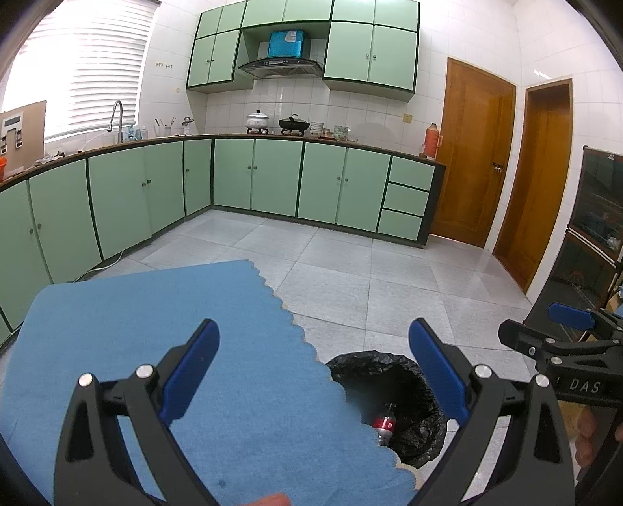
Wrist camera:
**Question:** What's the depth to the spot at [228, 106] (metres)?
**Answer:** 2.394 metres.

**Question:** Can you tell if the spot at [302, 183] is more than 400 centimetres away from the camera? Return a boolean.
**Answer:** False

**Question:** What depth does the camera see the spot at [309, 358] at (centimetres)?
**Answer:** 30.2 centimetres.

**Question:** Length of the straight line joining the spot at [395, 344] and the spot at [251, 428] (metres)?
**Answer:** 0.948 metres.

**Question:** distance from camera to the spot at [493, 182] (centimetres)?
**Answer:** 206.5 centimetres.

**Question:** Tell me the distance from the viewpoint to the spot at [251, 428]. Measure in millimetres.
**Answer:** 202 millimetres.

